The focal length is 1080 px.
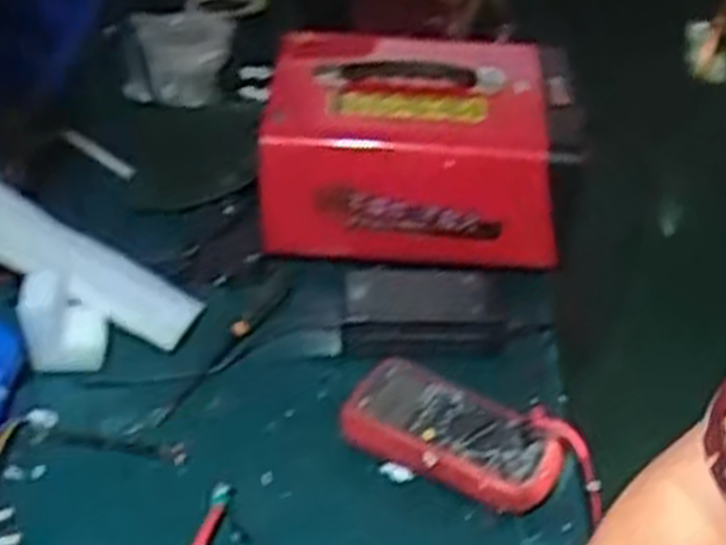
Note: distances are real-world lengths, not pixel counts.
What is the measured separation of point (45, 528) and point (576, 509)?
415mm

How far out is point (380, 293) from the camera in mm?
1033

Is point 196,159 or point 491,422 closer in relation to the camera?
point 491,422

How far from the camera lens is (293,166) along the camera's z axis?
1.017 m

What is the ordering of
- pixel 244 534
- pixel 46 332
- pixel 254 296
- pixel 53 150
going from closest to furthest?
pixel 244 534
pixel 46 332
pixel 254 296
pixel 53 150

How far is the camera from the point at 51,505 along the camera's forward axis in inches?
33.65

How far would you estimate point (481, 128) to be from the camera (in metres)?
1.030

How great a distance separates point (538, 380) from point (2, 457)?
50.1 cm

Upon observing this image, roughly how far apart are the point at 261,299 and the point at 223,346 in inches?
2.75

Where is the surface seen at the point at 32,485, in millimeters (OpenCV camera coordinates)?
(-262, 169, 864)

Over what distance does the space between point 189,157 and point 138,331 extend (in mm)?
284

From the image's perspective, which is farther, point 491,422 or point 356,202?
point 356,202

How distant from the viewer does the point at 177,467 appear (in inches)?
35.23

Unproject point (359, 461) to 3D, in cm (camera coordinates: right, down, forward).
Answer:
(-0.3, 16.0, 90.9)

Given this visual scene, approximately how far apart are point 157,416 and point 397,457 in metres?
0.219

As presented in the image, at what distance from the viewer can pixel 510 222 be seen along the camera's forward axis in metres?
1.035

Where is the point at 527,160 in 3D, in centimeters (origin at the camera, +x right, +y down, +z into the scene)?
(15.4, -10.5, 100.4)

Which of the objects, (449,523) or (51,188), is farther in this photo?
(51,188)

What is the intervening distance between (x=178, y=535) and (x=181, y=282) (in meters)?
0.287

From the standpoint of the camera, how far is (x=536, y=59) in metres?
1.142

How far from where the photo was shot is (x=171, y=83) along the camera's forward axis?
136.5 centimetres

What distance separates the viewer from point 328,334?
1.010m

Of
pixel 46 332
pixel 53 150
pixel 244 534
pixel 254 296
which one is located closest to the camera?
pixel 244 534
